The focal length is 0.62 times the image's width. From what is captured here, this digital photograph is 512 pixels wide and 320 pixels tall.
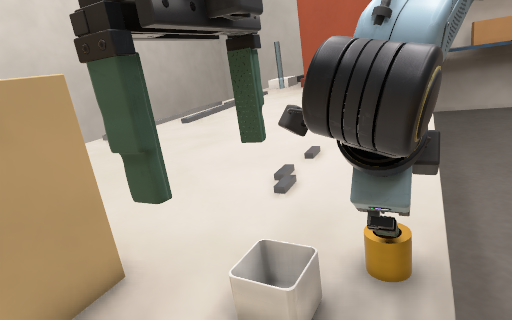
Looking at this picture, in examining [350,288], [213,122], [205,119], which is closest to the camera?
[350,288]

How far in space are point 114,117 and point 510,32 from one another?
5.40m

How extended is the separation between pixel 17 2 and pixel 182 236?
3.91 m

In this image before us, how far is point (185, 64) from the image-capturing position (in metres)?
5.49

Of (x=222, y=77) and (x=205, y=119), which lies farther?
(x=222, y=77)

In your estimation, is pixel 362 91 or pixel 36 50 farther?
pixel 36 50

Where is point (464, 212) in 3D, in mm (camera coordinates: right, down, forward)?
(1360, 342, 2093)

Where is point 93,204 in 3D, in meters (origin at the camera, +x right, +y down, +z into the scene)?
(-0.207, 0.057, 0.409)

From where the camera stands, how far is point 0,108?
31.9 centimetres

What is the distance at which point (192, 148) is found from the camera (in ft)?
3.89

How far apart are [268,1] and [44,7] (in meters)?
3.57

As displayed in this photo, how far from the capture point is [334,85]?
18.8 cm

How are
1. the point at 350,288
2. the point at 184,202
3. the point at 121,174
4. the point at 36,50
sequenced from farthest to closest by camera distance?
the point at 36,50 > the point at 121,174 > the point at 184,202 > the point at 350,288

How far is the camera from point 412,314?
31.7 centimetres

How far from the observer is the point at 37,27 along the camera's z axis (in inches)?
133.46

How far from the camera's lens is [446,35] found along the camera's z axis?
0.738ft

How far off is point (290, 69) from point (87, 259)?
5.87 meters

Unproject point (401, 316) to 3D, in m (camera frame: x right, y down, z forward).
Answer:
(0.144, 0.155, 0.317)

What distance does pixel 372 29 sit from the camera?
0.21m

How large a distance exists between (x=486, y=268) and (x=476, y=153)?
1897 millimetres

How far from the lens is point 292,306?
291 mm

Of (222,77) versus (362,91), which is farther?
(222,77)

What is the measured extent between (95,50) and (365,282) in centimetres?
35.7
